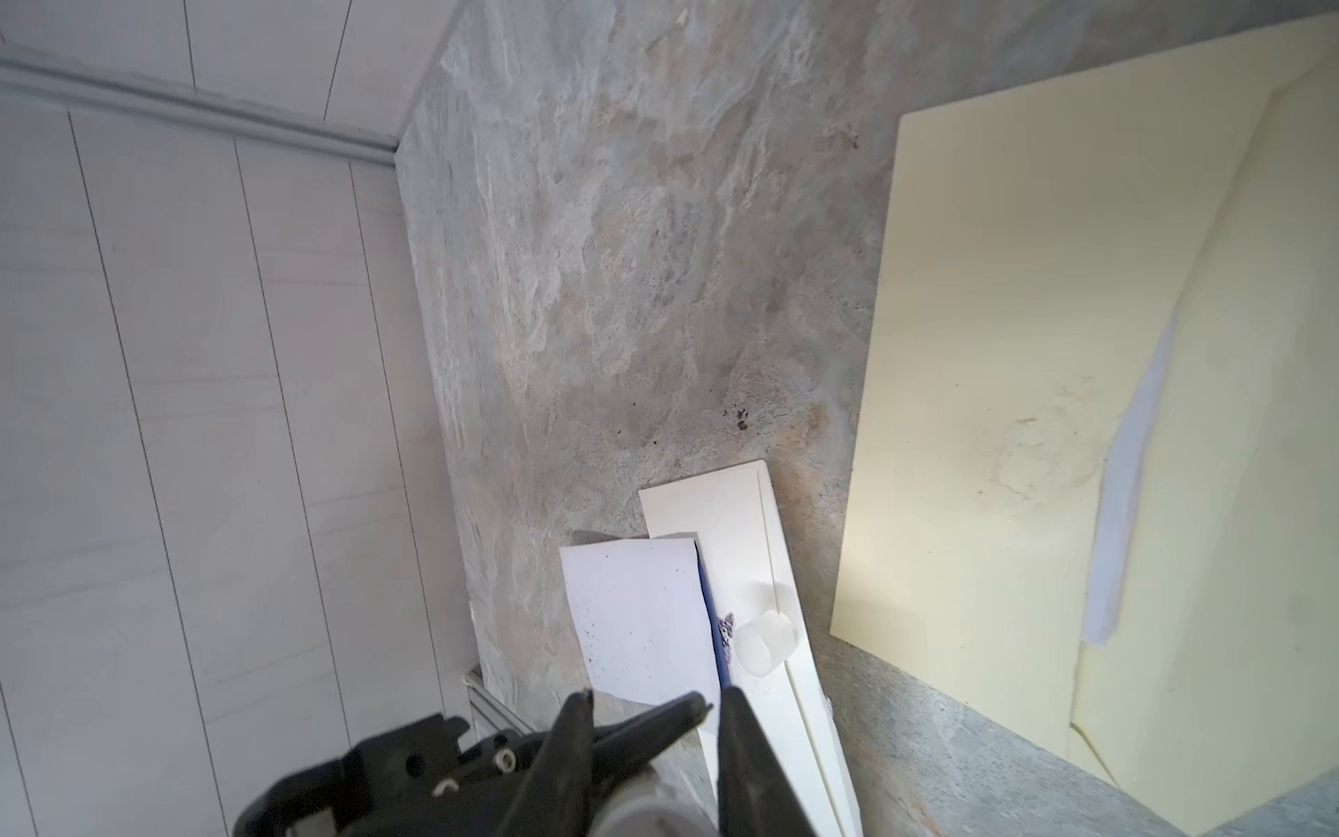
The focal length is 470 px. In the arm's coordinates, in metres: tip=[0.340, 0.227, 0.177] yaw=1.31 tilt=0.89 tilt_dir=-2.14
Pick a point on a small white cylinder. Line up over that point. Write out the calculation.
Small white cylinder: pixel (764, 642)
Spot straight below the gripper: (932, 515)
Error right in the image ~ -0.068 m
Error up in the image ~ -0.083 m
Image right, in the arm's axes = (cos(yaw), sin(yaw)) = (cos(1.31), sin(1.31)) = (0.258, 0.966)
Image up, in the arm's axes = (-sin(yaw), cos(yaw)) = (-0.966, 0.258)
Move = error right * image right + error up * image up = -0.068 * (0.258, 0.966) + (-0.083) * (-0.966, 0.258) = (0.063, -0.087) m
Goal = tip + move = (0.340, 0.227) + (0.063, -0.087) = (0.403, 0.140) m
Length of the move = sqrt(0.063**2 + (-0.087)**2) = 0.107 m
Lined up to begin with (within 0.02 m)? 0.107 >= 0.02, so no
